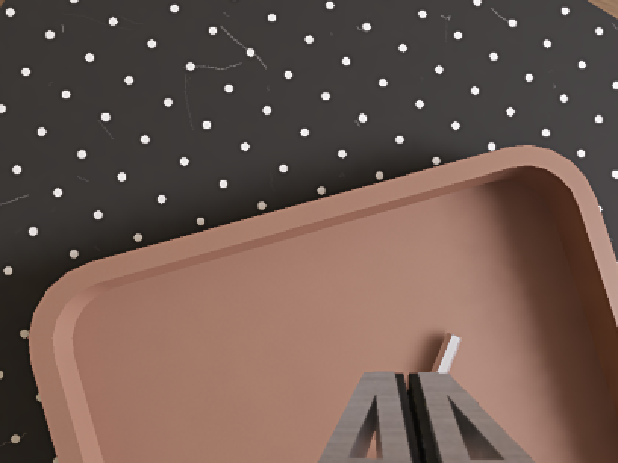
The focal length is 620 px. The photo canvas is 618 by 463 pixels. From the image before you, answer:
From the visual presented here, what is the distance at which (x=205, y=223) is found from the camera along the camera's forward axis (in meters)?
0.217

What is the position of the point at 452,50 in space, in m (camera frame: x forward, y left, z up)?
(0.234, -0.053, 0.066)

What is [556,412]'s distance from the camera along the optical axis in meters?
0.211

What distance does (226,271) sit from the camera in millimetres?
212

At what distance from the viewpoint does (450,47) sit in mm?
234

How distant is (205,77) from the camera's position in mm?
226

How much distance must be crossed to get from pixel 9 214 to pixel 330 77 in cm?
11.9

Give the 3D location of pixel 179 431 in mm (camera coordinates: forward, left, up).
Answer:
(202, 43, -66)

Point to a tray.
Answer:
(273,356)

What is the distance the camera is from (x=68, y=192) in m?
0.216

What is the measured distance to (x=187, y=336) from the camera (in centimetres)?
20.7

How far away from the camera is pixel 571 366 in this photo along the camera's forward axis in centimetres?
21.4
